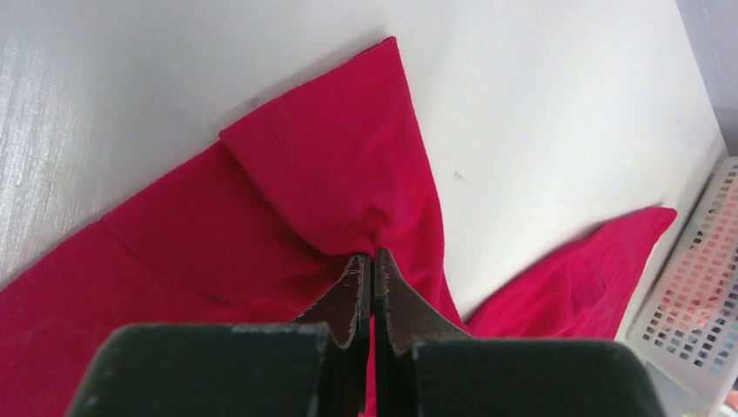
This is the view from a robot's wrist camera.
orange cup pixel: no orange cup visible
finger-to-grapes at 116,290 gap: no grapes visible
Euclidean distance to the red cloth at 348,174 from fingertips: 3 cm
